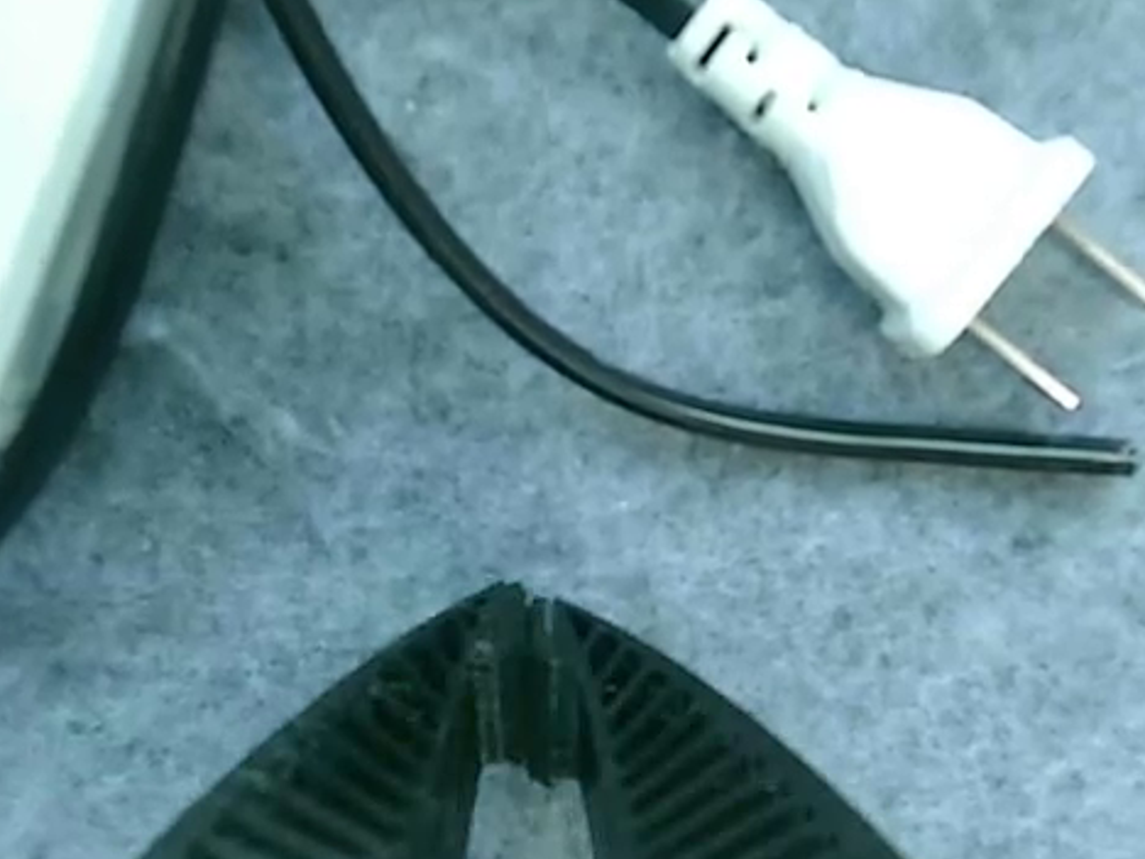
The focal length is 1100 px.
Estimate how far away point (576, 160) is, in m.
0.128
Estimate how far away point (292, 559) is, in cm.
13.2
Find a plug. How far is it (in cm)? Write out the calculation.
Position in the image: (930, 194)
Edge pixels: (864, 288), (953, 95)
Apparent span = √((953 − 864)² + (288 − 95)²) = 213 px
True span ≈ 2.2 cm
Distance = focal length × true span / apparent span = 1100 × 2.2 / 213 = 11.4 cm
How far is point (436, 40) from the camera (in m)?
0.127
